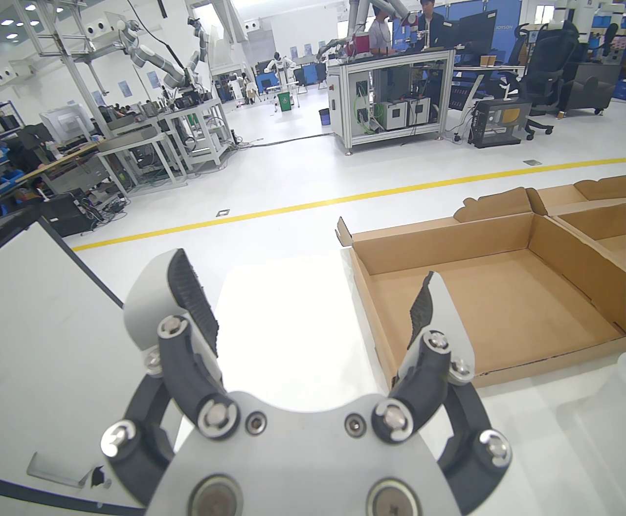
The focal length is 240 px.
Between the spot at column 356, row 62 and the spot at column 493, row 449, the one that lies farther from the camera is the spot at column 356, row 62.
Between the spot at column 113, row 248 and the spot at column 149, row 182, the one that lies farther from the camera is the spot at column 149, row 182.
Between the spot at column 313, row 145 and the spot at column 111, row 275, the one that lies farther from the camera is the spot at column 313, row 145.
The spot at column 310, row 187 has a depth from the camera of 7.7 feet.
Measured in 3D, the distance from the spot at column 356, row 62 to the spot at column 310, row 187 is 4.7 feet.
Measured in 3D, the distance from the spot at column 493, row 449 to the spot at column 111, row 275 is 7.8 feet.
Between the spot at column 113, row 248 and the spot at column 149, row 182, the distance is 5.8 feet.
